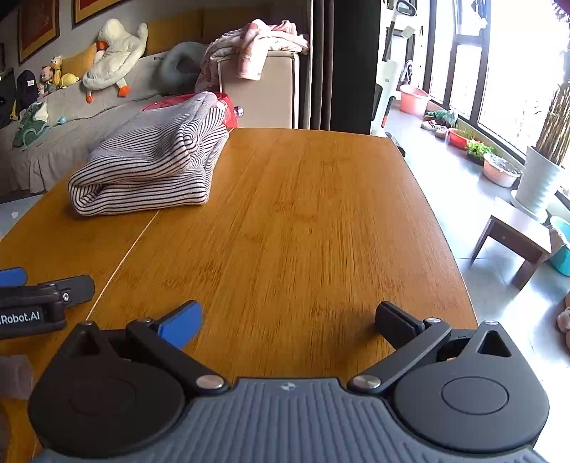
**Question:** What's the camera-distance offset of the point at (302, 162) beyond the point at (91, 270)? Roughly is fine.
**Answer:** ~5 inches.

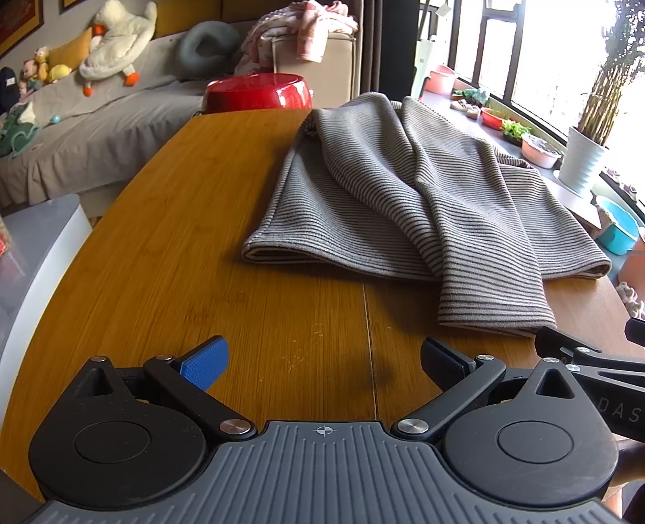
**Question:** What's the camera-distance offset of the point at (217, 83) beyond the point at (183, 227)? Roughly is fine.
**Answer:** ~13 inches.

